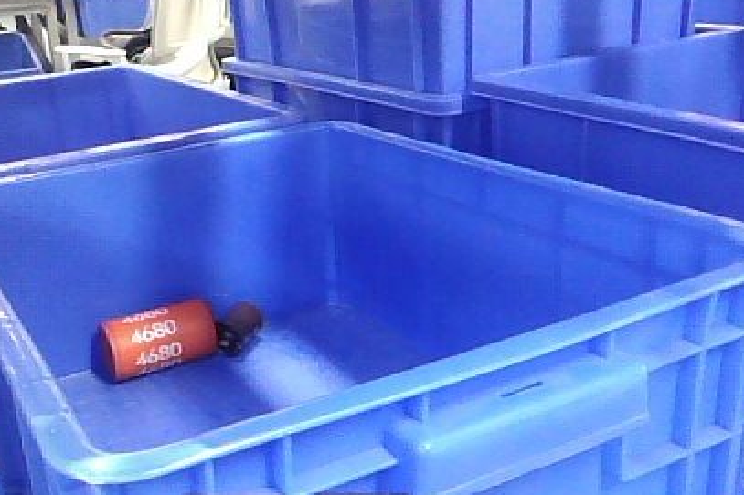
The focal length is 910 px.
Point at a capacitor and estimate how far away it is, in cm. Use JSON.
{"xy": [156, 340], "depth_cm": 65.4}
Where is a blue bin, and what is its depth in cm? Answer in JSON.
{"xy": [574, 422], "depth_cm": 33.4}
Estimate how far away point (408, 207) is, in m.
0.633
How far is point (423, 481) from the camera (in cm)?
30.9
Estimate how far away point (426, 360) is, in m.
0.644
